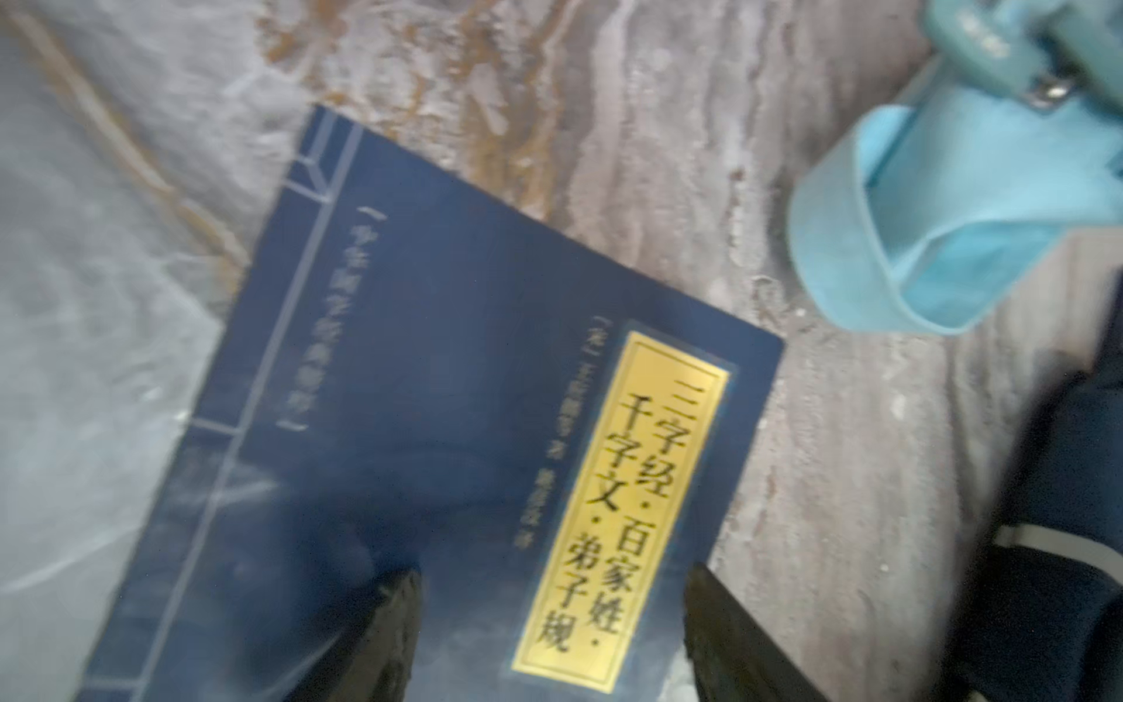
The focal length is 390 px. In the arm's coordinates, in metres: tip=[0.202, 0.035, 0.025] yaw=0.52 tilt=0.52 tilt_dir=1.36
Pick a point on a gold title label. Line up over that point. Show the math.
Gold title label: pixel (623, 515)
Going straight down, the gripper lands at: (534, 564)
Error right in the image ≈ 0.025 m
Error up in the image ≈ 0.010 m
Image right, in the arm's axes = (cos(yaw), sin(yaw)) = (cos(0.52), sin(0.52)) = (0.868, 0.497)
Image up, in the arm's axes = (-sin(yaw), cos(yaw)) = (-0.497, 0.868)
Move = error right × image right + error up × image up = 0.025 × (0.868, 0.497) + 0.010 × (-0.497, 0.868) = (0.017, 0.021) m
Target = tip + move = (0.202, 0.035) + (0.017, 0.021) = (0.219, 0.056) m
Distance to move = √(0.017² + 0.021²) = 0.027 m
Lined up to begin with (within 0.02 m)? 0.027 ≥ 0.02, so no
